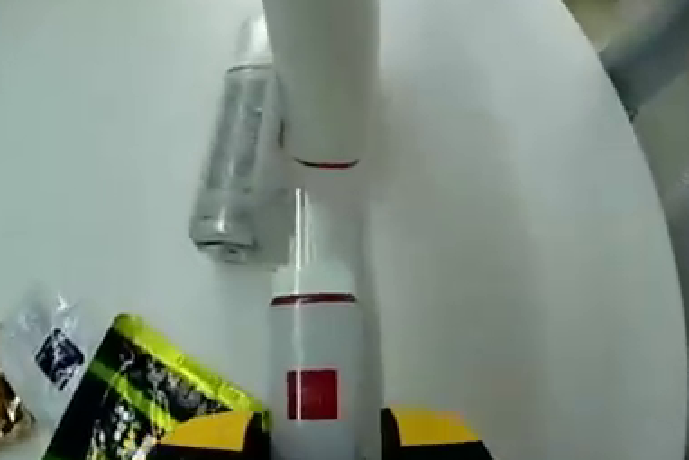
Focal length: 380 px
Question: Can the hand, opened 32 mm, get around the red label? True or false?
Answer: true

